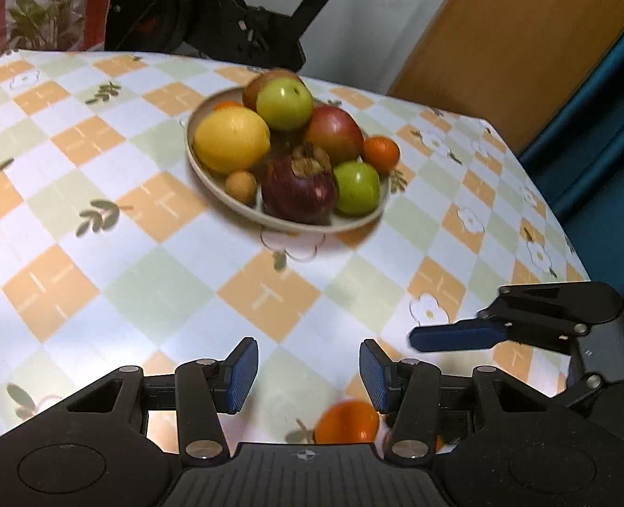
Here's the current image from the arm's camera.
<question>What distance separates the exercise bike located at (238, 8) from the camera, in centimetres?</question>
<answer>65.3 cm</answer>
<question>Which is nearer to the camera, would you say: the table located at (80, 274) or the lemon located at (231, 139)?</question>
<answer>The table</answer>
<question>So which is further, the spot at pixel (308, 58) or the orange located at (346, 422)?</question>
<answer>The spot at pixel (308, 58)</answer>
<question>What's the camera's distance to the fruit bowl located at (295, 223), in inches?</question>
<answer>10.0 in</answer>
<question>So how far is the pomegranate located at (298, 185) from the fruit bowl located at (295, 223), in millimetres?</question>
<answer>29 mm</answer>
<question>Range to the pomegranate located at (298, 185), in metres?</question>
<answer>0.239 m</answer>
